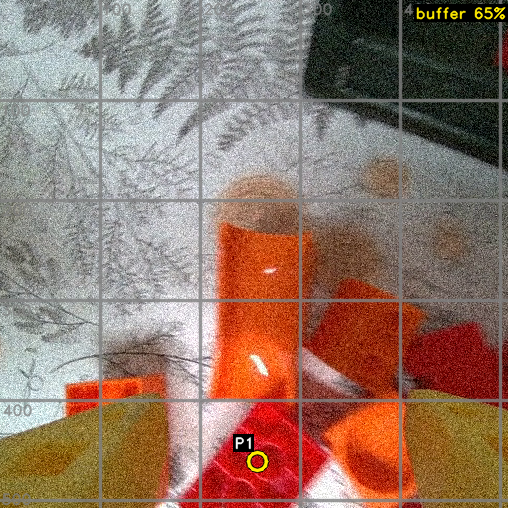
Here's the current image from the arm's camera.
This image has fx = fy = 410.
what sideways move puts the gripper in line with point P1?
Left 0.9 cm.

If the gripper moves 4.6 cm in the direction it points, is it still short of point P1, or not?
No.

